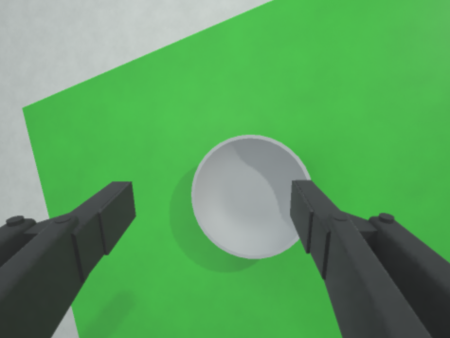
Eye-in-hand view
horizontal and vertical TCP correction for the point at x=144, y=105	3 inches left, 1 inch up
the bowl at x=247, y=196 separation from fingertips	5 inches
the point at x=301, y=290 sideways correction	3 inches right
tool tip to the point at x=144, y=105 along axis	7 inches
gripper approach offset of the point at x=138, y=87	7 inches
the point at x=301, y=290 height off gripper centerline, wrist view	5 inches down
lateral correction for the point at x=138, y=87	4 inches left
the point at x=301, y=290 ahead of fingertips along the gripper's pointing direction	3 inches
